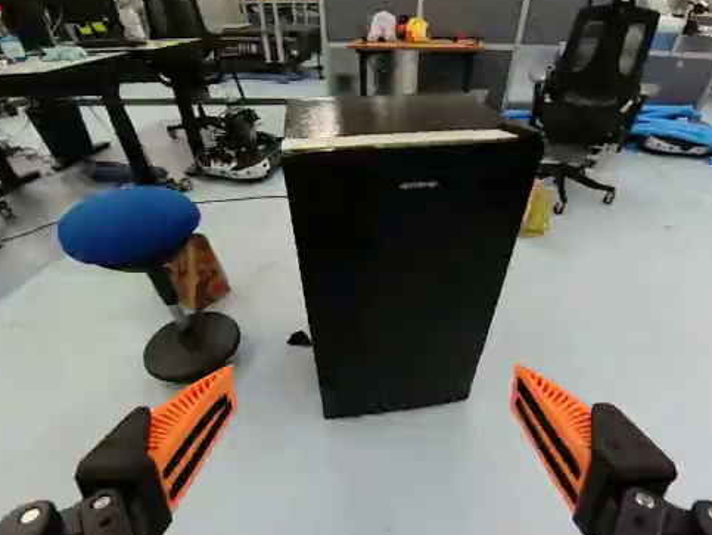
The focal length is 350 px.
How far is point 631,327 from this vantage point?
49.99 inches

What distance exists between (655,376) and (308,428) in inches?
44.77

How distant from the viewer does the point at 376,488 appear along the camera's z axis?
33.56 inches

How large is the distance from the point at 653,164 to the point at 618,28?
1.481 meters

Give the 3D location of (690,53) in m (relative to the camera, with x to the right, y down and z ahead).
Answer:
(2.651, -1.696, 2.759)

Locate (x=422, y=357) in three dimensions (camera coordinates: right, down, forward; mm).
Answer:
(174, 237, 898)

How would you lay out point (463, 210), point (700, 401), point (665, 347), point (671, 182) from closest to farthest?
point (463, 210)
point (700, 401)
point (665, 347)
point (671, 182)

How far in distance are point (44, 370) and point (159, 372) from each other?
1.581 feet

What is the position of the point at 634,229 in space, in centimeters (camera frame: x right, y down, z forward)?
(150.4, -20.6, 185.5)

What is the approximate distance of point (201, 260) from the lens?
135.7 centimetres

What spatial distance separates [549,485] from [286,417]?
0.738m

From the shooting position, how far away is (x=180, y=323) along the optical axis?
1.127 meters

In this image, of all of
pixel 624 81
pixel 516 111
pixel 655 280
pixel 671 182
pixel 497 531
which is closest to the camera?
pixel 497 531

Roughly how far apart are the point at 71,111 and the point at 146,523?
12.048 ft

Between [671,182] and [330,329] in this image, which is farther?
[671,182]

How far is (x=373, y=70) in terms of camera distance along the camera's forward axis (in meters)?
3.245

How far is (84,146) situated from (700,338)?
4.116 m

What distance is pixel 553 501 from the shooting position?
2.631 ft

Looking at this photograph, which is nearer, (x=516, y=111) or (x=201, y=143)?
(x=201, y=143)

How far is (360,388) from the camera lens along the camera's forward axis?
0.945 metres

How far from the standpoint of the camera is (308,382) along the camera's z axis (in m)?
1.135

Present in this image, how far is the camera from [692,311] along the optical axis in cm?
132.8

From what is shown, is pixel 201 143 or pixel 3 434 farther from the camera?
pixel 201 143
